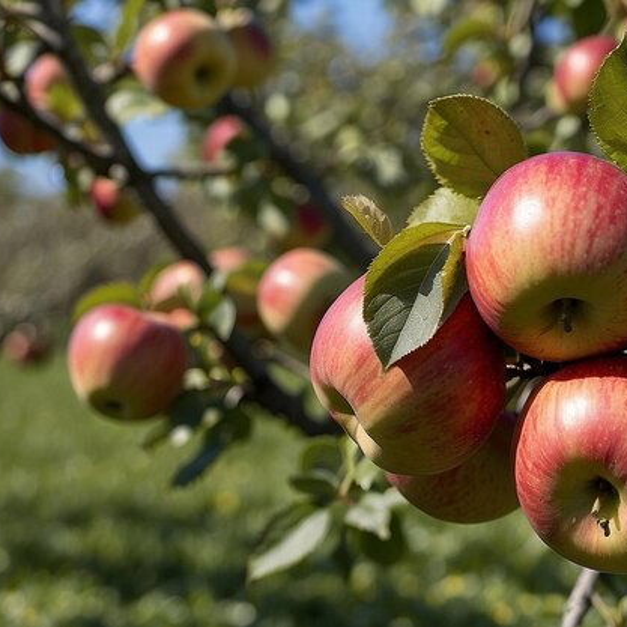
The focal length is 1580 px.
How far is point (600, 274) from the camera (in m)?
0.549
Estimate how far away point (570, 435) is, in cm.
56.0
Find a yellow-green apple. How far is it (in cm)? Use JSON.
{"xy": [620, 463], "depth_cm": 55.6}
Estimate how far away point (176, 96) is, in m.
1.176
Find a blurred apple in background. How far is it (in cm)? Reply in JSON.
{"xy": [185, 59], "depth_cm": 115.3}
